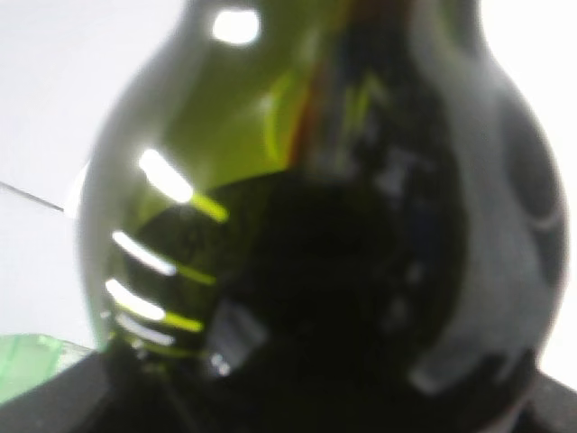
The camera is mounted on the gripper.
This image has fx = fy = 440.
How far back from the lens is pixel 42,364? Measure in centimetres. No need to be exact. 22 cm from the camera.
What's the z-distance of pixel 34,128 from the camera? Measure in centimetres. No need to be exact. Approximately 34 cm.
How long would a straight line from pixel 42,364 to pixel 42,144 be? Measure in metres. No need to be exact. Roughly 0.19 m.
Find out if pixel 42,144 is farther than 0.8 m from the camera No.
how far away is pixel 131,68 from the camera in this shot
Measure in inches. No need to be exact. It's about 14 in away.
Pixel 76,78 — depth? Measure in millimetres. It's roughly 339 mm from the lens.
